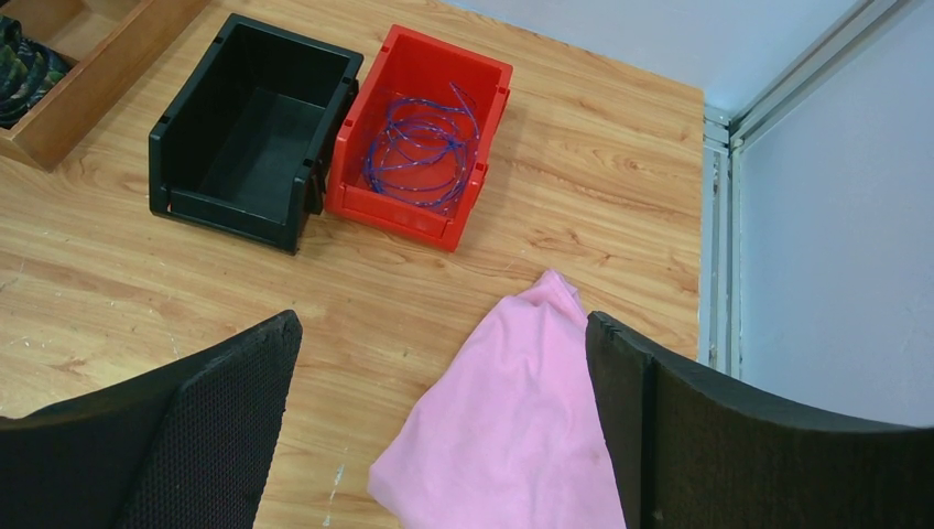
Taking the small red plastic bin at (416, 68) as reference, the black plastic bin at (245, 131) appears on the left side in the photo.
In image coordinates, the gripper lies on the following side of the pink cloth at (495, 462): left.
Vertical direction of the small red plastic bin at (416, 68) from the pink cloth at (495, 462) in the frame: up
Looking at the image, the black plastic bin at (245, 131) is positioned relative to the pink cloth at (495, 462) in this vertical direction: up.
